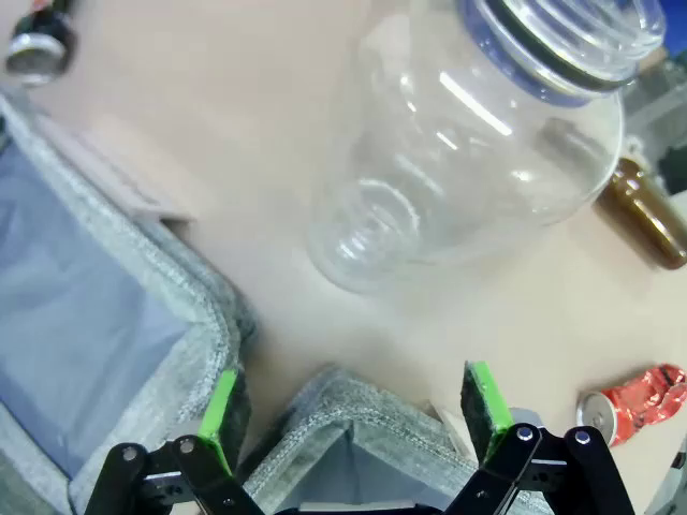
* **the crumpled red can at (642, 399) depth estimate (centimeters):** 24
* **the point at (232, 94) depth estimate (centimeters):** 26
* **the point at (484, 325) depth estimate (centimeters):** 27
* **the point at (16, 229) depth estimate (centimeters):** 22
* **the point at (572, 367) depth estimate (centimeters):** 28
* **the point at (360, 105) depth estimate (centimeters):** 28
